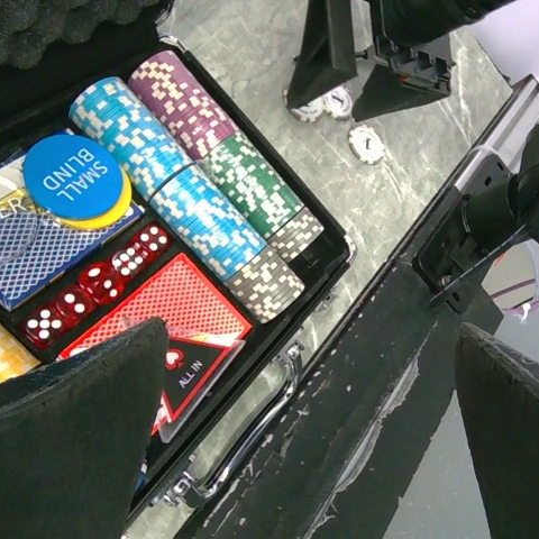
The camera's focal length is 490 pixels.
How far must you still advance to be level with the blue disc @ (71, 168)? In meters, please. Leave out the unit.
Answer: 0.131
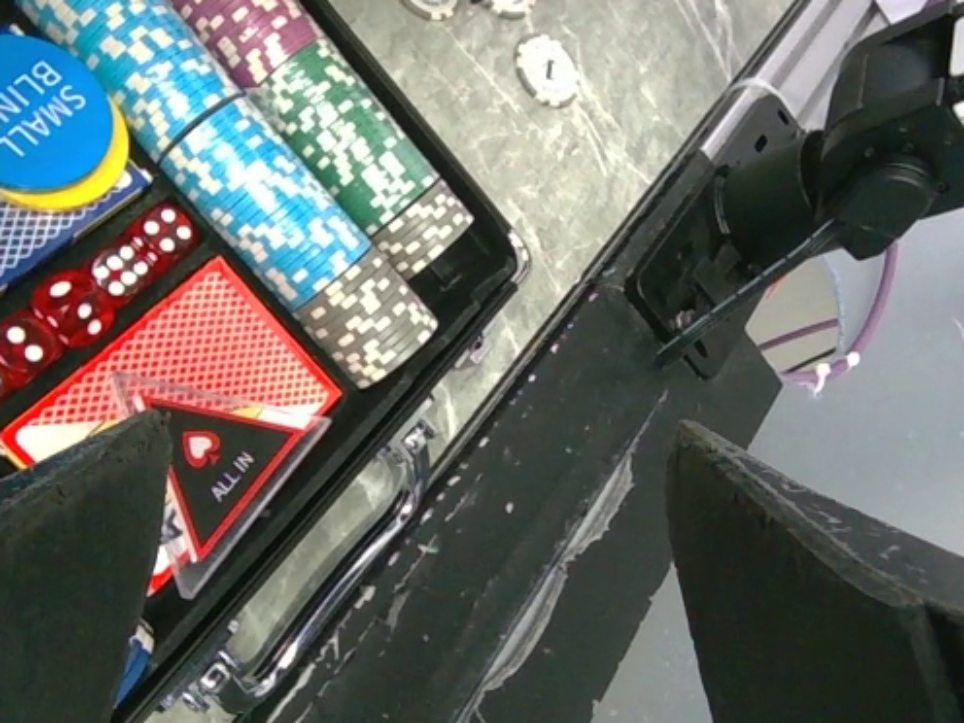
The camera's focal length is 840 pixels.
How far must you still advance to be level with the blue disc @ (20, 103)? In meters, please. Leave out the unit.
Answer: 0.131
